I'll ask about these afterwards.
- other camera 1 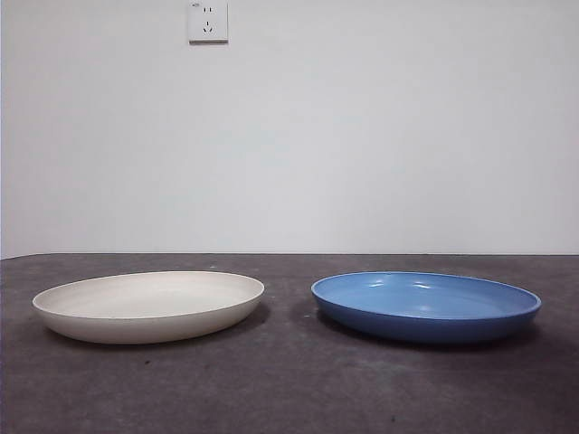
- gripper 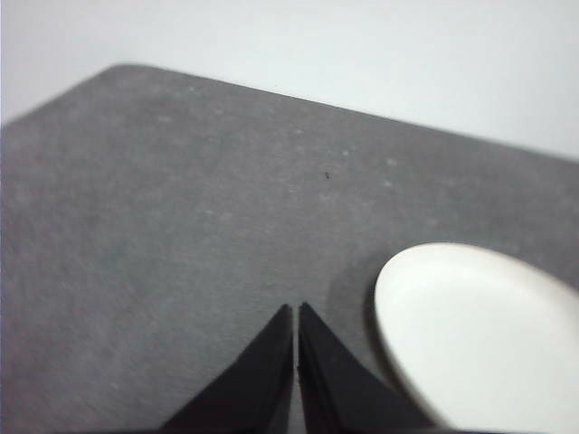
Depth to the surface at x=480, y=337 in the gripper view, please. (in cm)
The camera is 30.4cm from the surface at x=480, y=337 in the gripper view.
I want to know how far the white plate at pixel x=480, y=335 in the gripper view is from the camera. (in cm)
It's 30.6cm away.
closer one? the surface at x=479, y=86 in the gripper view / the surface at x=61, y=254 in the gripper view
That's the surface at x=61, y=254 in the gripper view.
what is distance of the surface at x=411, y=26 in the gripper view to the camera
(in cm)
It's roughly 63.6cm from the lens.
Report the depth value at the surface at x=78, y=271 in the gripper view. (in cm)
Looks like 27.5cm.
